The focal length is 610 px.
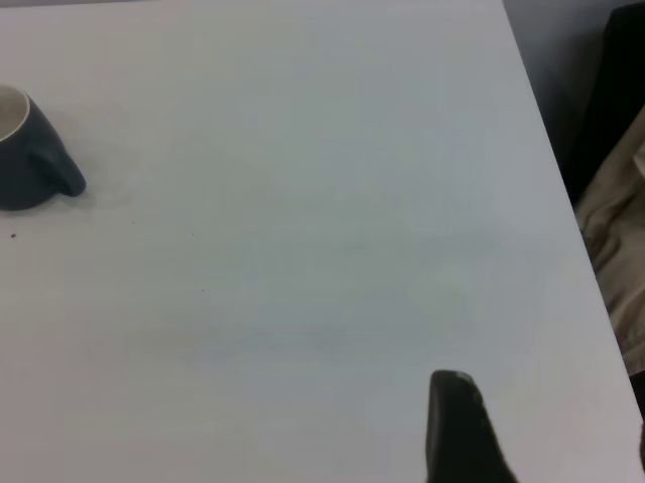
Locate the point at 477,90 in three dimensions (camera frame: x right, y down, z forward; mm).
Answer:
(173, -170, 666)

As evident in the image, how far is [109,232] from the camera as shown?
573 mm

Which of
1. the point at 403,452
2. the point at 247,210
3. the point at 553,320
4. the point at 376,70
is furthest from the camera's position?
the point at 376,70

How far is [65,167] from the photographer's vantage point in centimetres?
55.6

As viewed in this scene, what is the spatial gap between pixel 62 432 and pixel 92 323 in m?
0.092

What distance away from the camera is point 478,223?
1.877 ft

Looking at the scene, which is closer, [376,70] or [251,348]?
[251,348]

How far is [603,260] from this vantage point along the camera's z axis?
933 millimetres

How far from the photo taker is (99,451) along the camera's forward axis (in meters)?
0.466

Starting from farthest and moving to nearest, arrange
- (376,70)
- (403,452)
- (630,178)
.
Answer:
(630,178) > (376,70) > (403,452)

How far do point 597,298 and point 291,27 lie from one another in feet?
1.482

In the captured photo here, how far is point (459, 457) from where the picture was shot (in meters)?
0.092

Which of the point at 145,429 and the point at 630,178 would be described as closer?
the point at 145,429

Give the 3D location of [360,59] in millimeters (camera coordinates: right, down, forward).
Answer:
(49, -212, 696)

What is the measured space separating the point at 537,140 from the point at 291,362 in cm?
34.2

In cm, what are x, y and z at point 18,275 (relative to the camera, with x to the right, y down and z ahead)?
(-26.5, 2.5, 55.1)

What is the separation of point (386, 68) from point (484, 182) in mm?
184

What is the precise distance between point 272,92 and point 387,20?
176 millimetres

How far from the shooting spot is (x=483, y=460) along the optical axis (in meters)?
0.093

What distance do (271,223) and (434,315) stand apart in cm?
17.3

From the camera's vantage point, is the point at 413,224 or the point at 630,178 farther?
the point at 630,178

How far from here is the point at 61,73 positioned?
0.691 metres

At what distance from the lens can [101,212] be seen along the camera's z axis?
58.6cm
